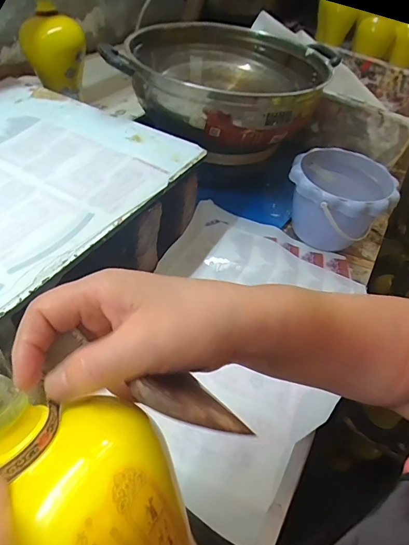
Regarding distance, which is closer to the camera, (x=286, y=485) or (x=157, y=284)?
(x=157, y=284)

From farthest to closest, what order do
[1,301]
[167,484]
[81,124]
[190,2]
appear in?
[190,2] > [81,124] > [1,301] > [167,484]

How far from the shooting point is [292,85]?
0.763 meters

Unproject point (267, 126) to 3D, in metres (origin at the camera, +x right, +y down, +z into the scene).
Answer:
(0.095, -0.221, 0.592)

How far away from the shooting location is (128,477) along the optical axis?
0.170 m

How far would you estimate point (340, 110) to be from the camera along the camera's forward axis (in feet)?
2.805

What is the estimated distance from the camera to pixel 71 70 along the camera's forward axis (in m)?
0.681

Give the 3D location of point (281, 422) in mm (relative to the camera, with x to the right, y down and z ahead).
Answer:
(84, 165, 428)

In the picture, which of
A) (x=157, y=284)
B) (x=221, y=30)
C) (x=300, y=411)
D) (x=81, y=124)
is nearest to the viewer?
(x=157, y=284)

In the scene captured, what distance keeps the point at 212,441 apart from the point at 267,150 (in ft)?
1.591

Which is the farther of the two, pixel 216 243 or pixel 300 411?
pixel 216 243

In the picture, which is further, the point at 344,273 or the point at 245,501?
the point at 344,273

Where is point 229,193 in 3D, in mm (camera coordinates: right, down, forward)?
(45, -145, 720)

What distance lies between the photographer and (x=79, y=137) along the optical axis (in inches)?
21.68

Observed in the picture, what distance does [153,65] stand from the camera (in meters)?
0.873

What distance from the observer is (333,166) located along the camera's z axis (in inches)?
27.53

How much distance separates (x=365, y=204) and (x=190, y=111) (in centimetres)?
28.4

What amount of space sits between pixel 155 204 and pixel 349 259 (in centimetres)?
35.5

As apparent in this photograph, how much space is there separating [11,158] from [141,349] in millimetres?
405

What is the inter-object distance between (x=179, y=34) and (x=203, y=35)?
0.049 meters

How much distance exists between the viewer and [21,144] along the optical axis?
51.2 cm

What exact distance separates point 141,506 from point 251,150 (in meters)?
0.590

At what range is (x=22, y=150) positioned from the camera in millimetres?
501
